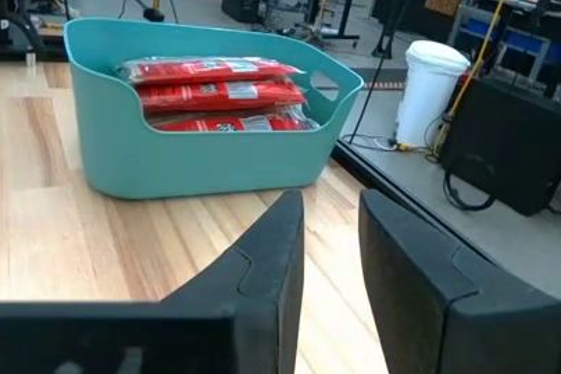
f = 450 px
Using clock directions with 12 straight ahead, is the red bag seen at (195, 70) nearer 3 o'clock or 9 o'clock for someone behind the camera facing the same way?
Answer:
9 o'clock
To keep the part of the red bag seen at (195, 70) in view, which half of the photo should you cover, the left or right?
Answer:
right
Is the teal basket seen at (146, 163) farther from the left or right edge of the photo?
Answer:
right
